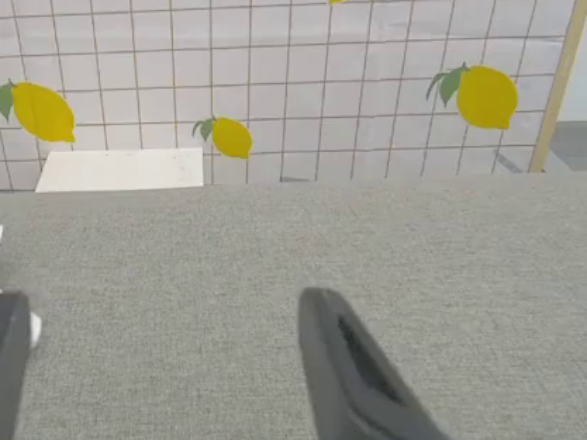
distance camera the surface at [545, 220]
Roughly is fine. 16 inches
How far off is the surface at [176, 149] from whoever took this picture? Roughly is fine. 35 inches
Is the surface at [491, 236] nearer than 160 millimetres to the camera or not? no
